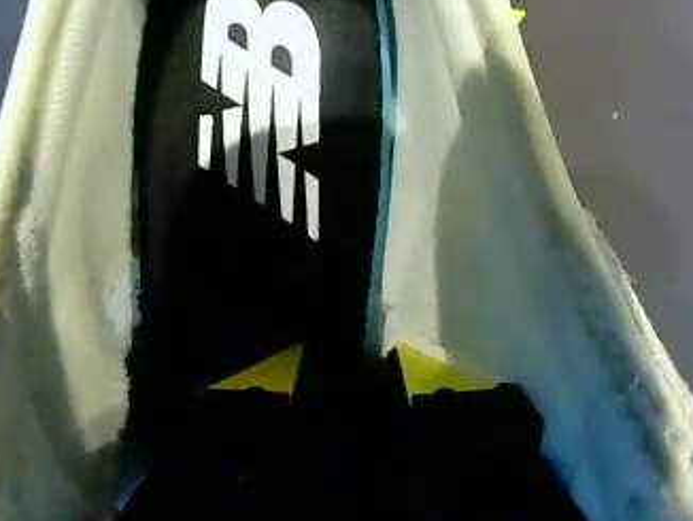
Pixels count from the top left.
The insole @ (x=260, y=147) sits 104 mm from the camera.
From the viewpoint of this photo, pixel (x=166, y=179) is 104 mm away.
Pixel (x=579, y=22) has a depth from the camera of 133 mm.
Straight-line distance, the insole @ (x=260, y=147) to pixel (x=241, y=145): 5 mm.
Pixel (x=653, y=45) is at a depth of 135 mm.
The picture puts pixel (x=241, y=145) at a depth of 104 mm.
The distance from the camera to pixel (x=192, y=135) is 102 mm.
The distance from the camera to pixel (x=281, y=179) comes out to 106 mm.
